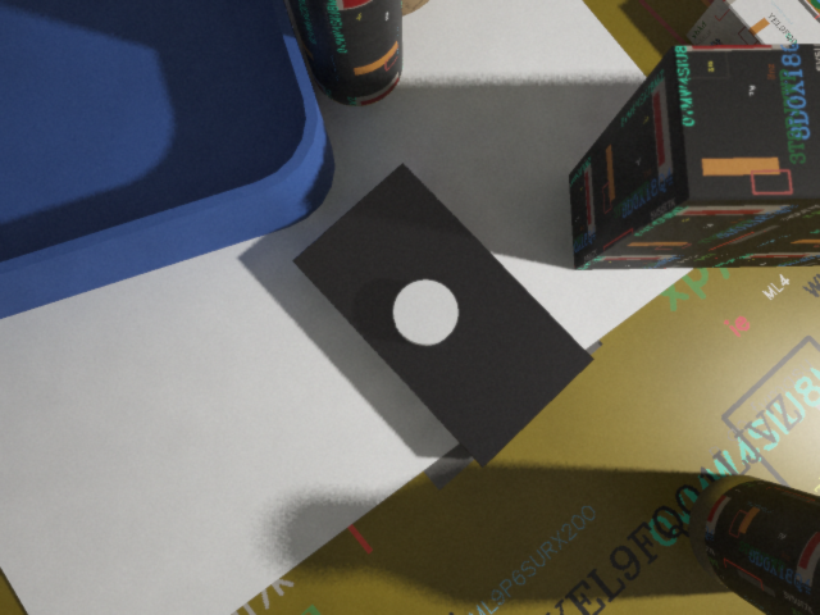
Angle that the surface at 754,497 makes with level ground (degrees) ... 90
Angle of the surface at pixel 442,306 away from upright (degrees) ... 90
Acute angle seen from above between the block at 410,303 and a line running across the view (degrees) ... 47
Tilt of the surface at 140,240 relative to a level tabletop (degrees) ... 90
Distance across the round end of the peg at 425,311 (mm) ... 31
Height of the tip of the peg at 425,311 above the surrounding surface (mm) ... 13
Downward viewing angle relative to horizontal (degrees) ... 83
